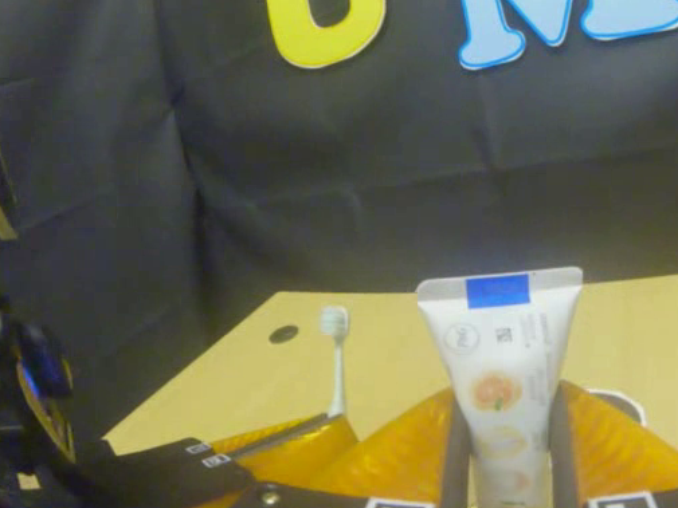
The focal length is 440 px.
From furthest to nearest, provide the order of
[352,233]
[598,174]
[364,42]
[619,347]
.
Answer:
[352,233], [364,42], [598,174], [619,347]

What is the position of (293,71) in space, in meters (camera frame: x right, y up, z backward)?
(-0.110, 0.373, -0.744)

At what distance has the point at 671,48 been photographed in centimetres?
35.7

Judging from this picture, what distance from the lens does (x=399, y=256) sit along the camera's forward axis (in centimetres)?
77.2

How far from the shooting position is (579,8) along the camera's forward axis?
0.41 m

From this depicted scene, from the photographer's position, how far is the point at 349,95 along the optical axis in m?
0.69

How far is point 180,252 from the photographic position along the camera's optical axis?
1.01 meters

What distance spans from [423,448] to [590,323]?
1.366 ft

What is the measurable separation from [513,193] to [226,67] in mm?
681

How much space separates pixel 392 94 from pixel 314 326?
16.85 inches

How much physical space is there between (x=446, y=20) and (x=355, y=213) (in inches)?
16.20

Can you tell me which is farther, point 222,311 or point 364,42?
point 222,311

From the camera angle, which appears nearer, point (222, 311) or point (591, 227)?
point (591, 227)

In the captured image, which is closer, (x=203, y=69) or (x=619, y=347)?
(x=619, y=347)

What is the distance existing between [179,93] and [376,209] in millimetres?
637

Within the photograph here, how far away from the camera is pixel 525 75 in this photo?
0.50 metres

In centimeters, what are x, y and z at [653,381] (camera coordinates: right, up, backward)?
(27.2, -14.7, -30.3)

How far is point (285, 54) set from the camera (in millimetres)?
741

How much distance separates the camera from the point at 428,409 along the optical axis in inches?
5.05

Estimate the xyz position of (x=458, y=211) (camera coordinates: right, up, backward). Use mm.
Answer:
(190, 78, -663)

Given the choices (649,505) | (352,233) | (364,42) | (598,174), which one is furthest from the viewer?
(352,233)

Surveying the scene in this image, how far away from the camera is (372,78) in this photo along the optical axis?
0.66 metres

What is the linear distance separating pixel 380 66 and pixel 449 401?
64.5cm
